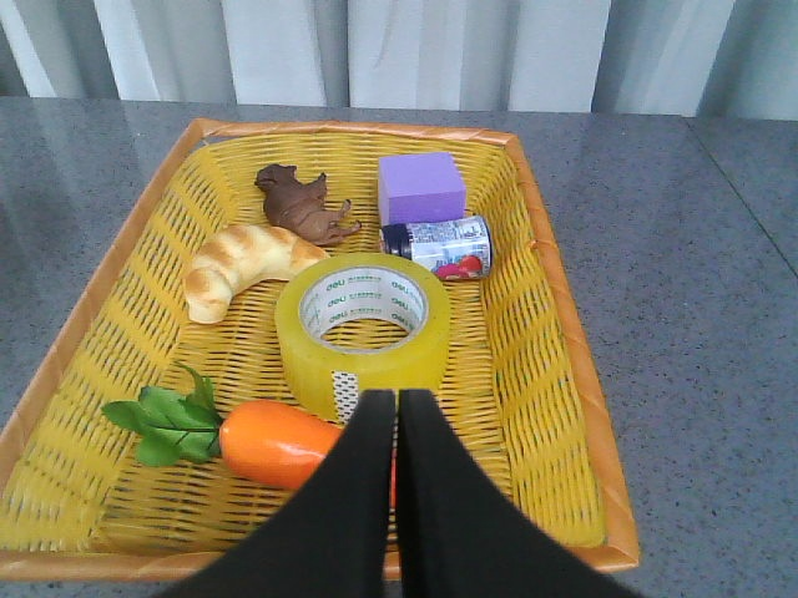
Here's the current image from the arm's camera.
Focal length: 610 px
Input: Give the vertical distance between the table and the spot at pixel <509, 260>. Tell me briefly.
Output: Its height is 1.5 inches.
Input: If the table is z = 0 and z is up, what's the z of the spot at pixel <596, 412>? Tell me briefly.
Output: It's 2.9 inches up.
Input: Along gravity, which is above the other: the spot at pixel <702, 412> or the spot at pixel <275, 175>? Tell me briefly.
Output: It's the spot at pixel <275, 175>.
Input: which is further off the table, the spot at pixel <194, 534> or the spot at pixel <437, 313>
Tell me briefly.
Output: The spot at pixel <437, 313> is higher.
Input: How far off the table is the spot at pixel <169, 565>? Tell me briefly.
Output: Its height is 3.3 inches.
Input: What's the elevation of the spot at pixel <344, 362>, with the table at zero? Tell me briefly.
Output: It's 2.3 inches up.
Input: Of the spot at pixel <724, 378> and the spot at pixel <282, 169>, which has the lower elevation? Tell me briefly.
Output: It's the spot at pixel <724, 378>.
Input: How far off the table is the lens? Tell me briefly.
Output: The camera is at 12.8 inches.
